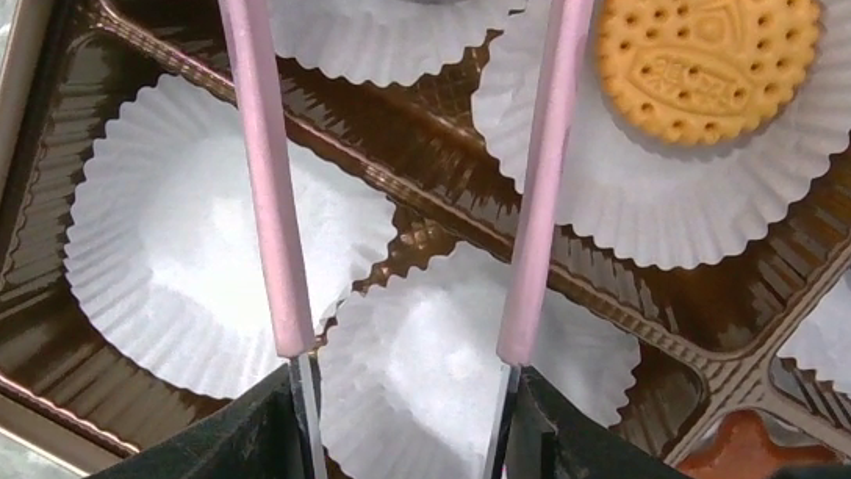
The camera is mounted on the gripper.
Fill the blank with left or right so the sentence is correct for the camera view: 'The gripper is not to the ___ of the dotted orange round.'
A) left
B) right
B

Would a gripper entering from the left border of the photo reach the dotted orange round sooner than one entering from the right border?
A) yes
B) no
B

